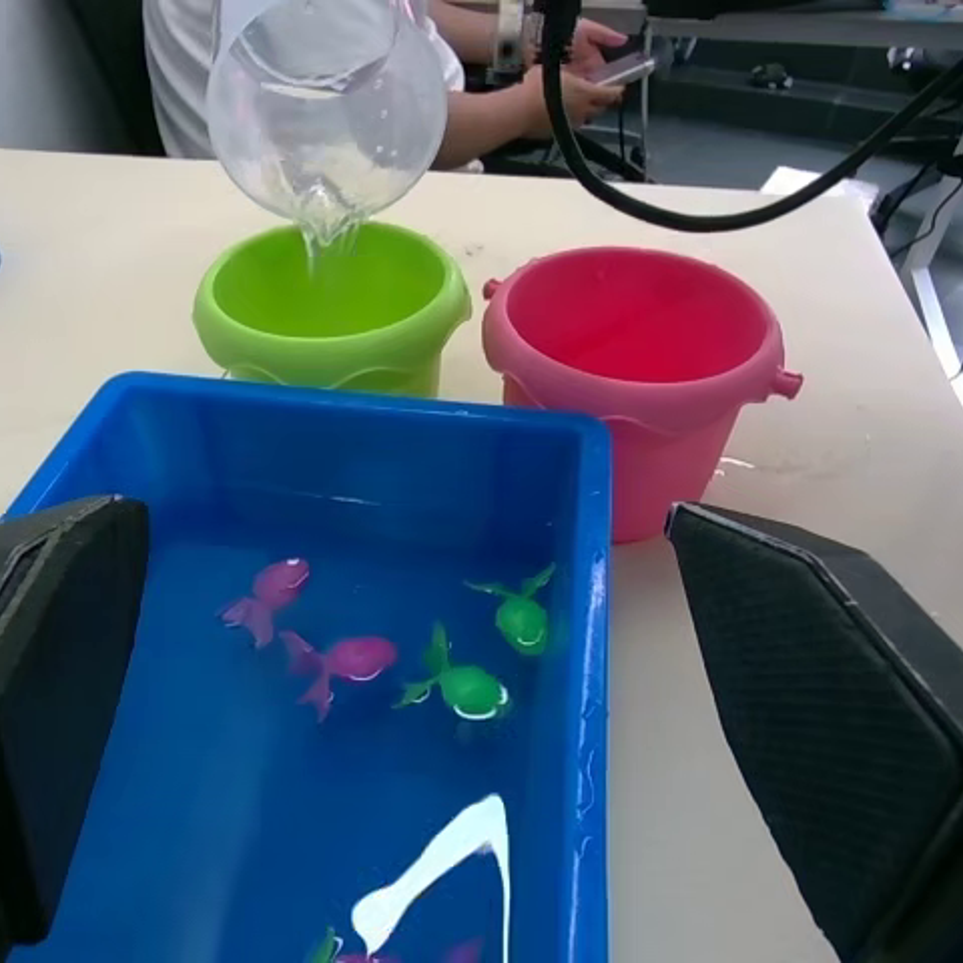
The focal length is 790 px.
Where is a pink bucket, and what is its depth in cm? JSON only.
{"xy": [651, 342], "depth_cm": 37.1}
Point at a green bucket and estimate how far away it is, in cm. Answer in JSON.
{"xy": [319, 322], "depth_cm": 40.1}
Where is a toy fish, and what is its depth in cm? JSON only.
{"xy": [275, 586], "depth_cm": 32.5}
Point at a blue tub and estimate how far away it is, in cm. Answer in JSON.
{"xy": [243, 821], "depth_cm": 25.2}
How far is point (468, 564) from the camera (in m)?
0.316
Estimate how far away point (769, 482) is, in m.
0.383
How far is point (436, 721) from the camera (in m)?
0.273
